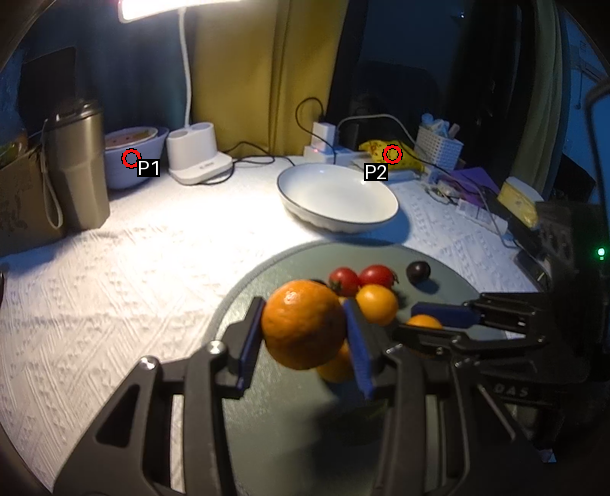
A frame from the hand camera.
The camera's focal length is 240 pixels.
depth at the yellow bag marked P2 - 42 centimeters
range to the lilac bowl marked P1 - 25 centimeters
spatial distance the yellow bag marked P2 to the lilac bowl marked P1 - 47 centimeters
